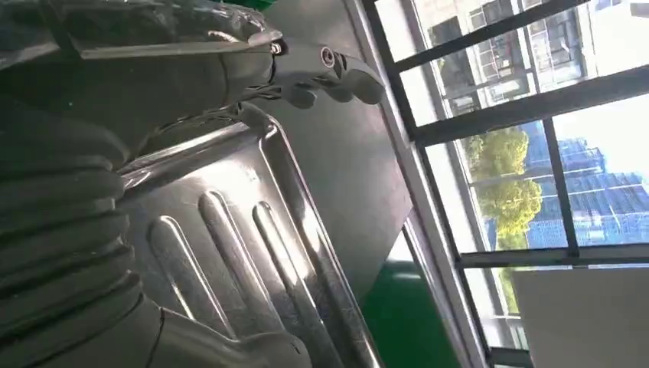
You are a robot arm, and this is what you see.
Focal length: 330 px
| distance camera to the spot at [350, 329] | 31.3 centimetres |
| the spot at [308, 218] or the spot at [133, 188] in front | the spot at [133, 188] |
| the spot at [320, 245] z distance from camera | 30.2 centimetres |
